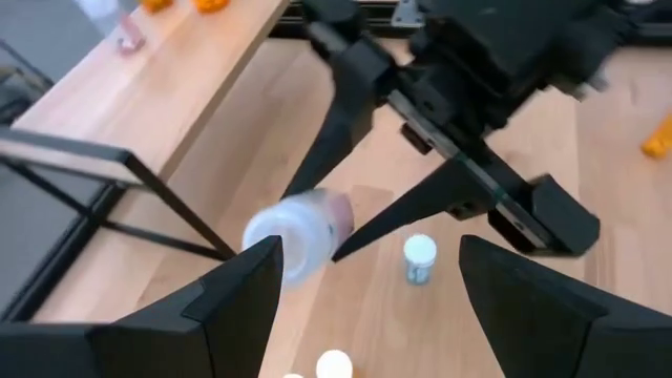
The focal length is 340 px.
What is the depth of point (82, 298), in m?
0.38
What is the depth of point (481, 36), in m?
0.12
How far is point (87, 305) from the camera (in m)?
0.37
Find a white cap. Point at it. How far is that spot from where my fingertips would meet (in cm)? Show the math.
Where the fingertips would meet: at (370, 251), depth ≈ 11.0 cm
White cap: at (418, 246), depth ≈ 28.0 cm
Forward = object depth − fingertip depth = 28.0 − 11.0 = 17.0 cm
Right of the fingertips ≈ 5.5 cm
Down from the fingertips ≈ 2.5 cm
Distance = √(forward² + right² + down²) = √(17.0² + 5.5² + 2.5²) = 18.0 cm
